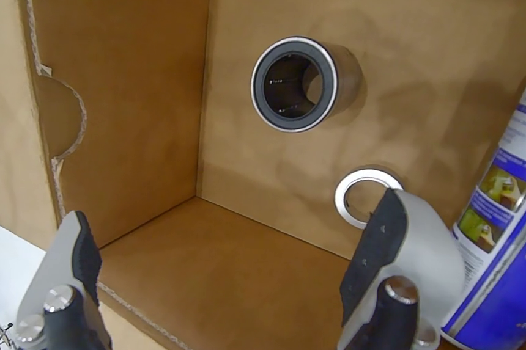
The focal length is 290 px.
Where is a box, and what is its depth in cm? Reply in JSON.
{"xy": [139, 5], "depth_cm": 19.2}
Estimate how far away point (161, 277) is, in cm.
22.1
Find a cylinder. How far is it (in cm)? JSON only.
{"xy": [303, 81], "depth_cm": 21.6}
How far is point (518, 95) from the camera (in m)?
0.156
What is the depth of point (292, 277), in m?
0.234
